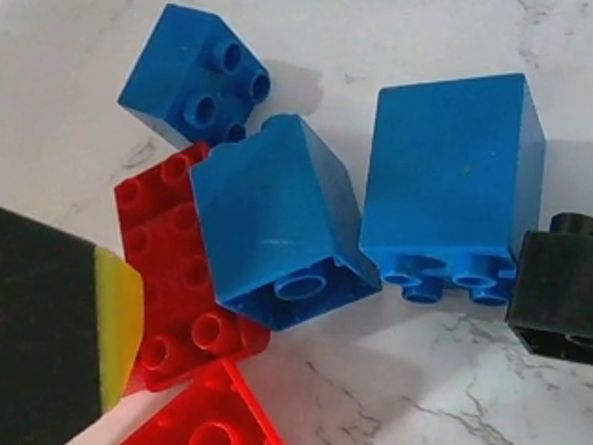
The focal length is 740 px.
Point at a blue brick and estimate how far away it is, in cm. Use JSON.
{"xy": [458, 145], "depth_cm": 15.4}
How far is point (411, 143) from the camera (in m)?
0.159
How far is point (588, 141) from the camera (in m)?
0.172
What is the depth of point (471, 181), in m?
0.151
